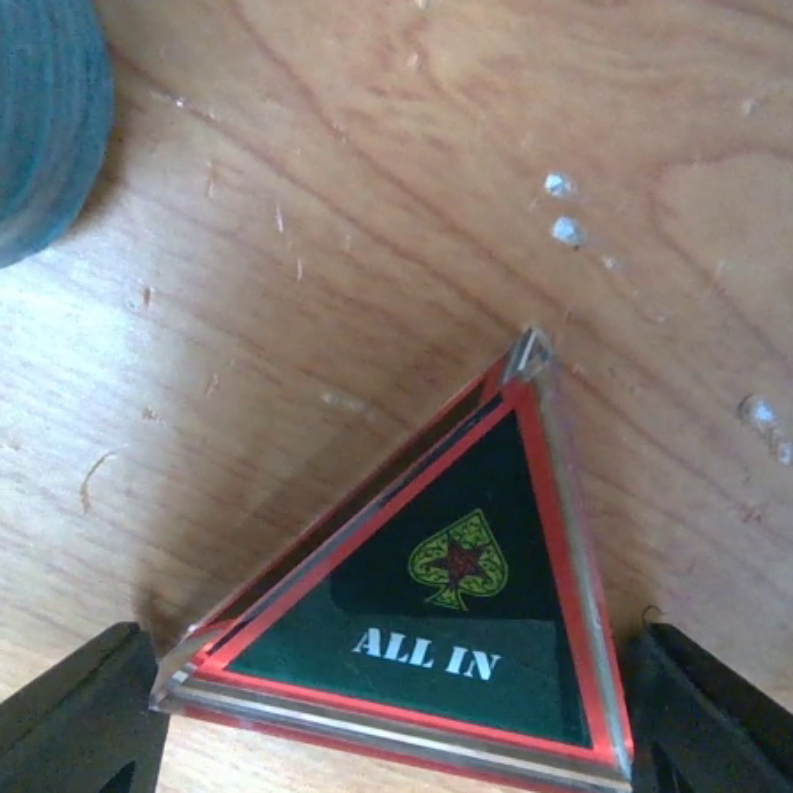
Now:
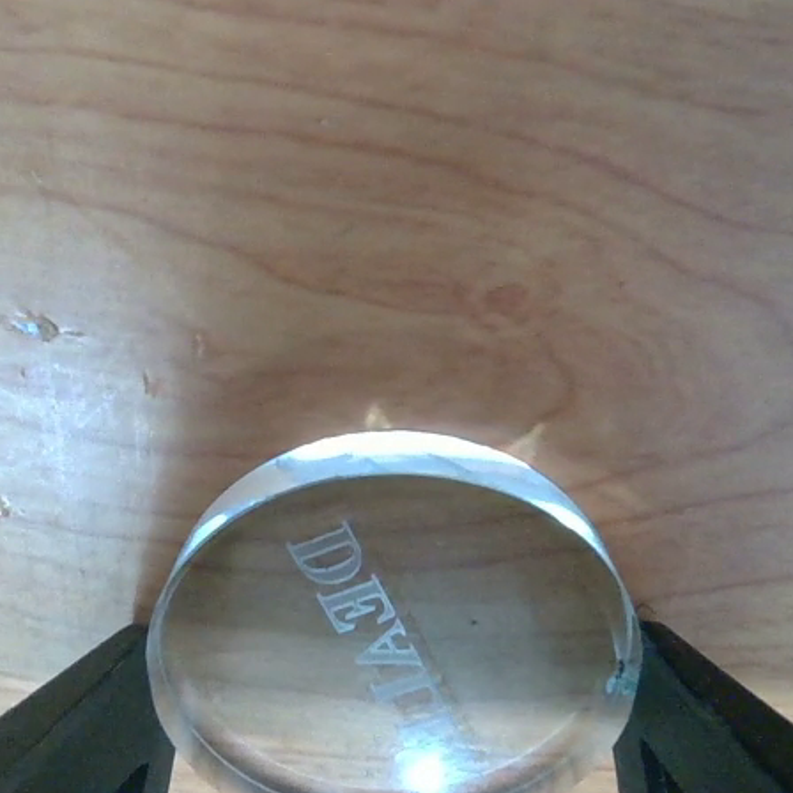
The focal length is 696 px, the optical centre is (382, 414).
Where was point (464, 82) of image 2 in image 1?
out of view
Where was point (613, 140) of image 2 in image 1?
out of view
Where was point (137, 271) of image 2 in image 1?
out of view
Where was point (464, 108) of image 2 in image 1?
out of view
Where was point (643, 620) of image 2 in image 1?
on the gripper
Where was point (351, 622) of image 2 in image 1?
out of view
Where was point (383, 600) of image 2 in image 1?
out of view
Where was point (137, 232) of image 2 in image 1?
out of view
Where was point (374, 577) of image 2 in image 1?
out of view
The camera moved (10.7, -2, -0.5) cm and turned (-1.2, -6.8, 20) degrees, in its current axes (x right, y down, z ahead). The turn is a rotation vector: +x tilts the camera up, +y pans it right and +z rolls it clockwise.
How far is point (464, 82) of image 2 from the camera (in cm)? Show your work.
Same point in image 1: out of view, so can't triangulate
Depth by eye ≈ 6.6 cm
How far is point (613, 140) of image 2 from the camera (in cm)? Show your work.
Same point in image 1: out of view, so can't triangulate
Depth by eye ≈ 6.8 cm
